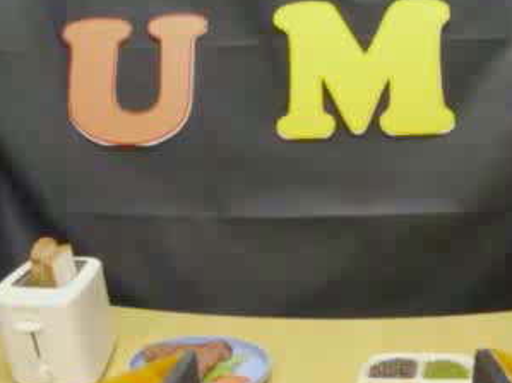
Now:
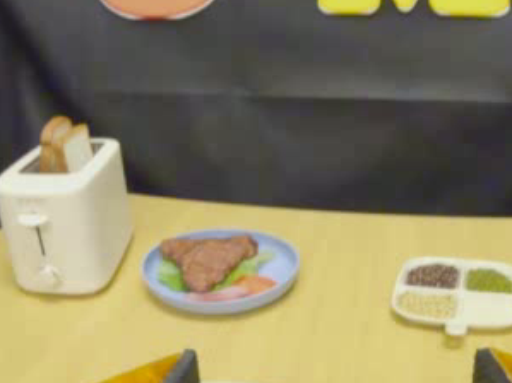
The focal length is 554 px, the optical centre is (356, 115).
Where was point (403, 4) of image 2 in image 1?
[356, 127]
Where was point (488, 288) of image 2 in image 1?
[444, 375]
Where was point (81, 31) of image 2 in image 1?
[58, 156]
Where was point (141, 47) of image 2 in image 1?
[116, 172]
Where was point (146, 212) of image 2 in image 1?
[127, 322]
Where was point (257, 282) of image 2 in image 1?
[233, 380]
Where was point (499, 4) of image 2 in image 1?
[444, 122]
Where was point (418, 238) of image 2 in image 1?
[379, 337]
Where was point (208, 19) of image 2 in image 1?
[177, 146]
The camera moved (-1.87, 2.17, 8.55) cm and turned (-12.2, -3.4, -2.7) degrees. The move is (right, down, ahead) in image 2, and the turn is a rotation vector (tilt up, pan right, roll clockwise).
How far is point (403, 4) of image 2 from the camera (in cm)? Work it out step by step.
In image 1: (356, 127)
Lens distortion: too large to triangulate
Depth ≈ 95.6 cm
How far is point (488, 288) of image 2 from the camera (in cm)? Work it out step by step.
In image 1: (444, 375)
Lens distortion: too large to triangulate
Depth ≈ 63.3 cm
